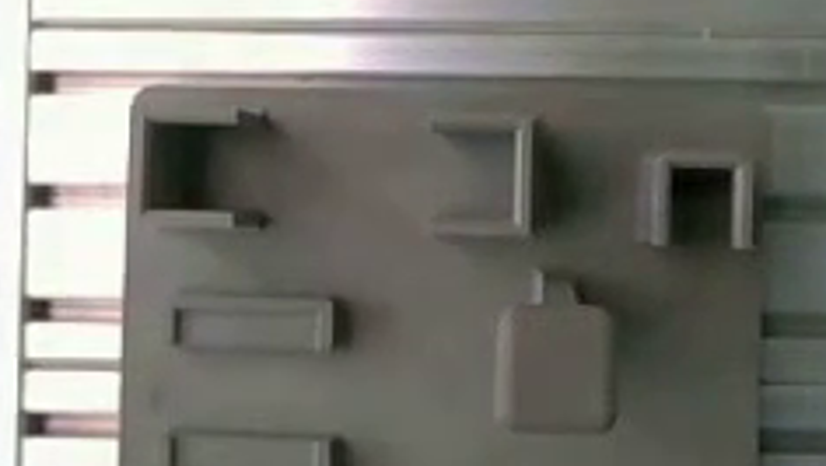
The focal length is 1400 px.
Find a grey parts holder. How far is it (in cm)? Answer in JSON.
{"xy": [425, 306], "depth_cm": 47.5}
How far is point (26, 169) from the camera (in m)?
0.49
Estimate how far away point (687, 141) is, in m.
0.48
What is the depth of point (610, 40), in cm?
48.3
